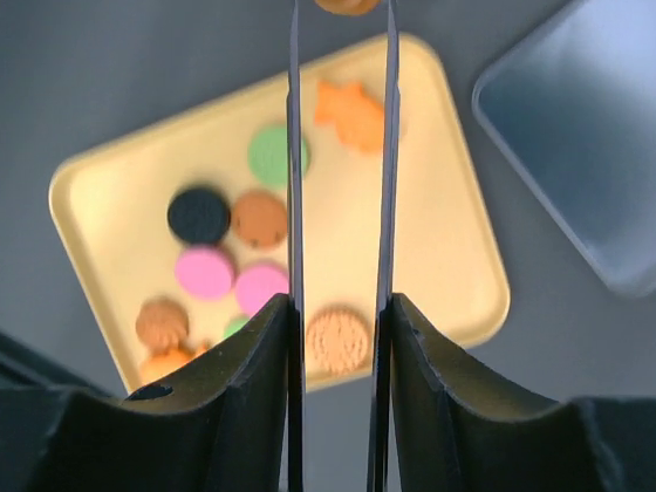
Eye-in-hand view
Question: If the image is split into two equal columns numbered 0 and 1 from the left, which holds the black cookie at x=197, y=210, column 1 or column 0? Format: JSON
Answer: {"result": "column 0"}

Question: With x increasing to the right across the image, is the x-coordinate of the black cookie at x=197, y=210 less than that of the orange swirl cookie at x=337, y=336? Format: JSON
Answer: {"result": "yes"}

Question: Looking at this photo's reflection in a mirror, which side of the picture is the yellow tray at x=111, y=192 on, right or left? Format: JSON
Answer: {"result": "right"}

